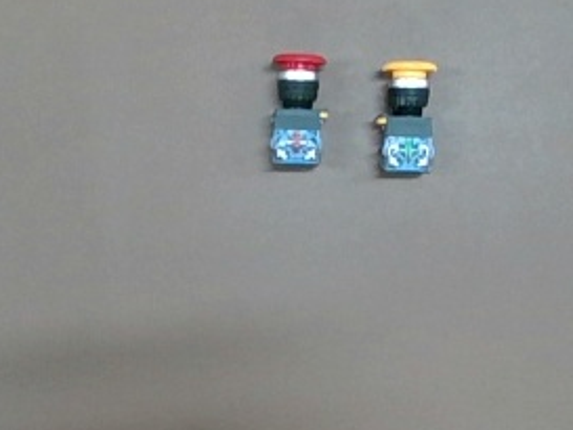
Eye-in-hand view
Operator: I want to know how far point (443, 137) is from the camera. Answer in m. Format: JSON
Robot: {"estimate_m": 0.600}
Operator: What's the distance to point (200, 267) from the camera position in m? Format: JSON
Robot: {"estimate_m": 0.603}
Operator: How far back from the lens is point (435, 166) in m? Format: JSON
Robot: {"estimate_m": 0.600}
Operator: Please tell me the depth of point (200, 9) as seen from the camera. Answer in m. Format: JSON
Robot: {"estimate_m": 0.600}
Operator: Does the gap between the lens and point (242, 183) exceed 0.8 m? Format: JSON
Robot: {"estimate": false}
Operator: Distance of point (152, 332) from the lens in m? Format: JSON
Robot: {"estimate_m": 0.604}
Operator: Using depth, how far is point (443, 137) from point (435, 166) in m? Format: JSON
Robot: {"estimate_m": 0.022}
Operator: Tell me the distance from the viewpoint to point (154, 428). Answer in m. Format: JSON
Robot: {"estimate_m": 0.605}
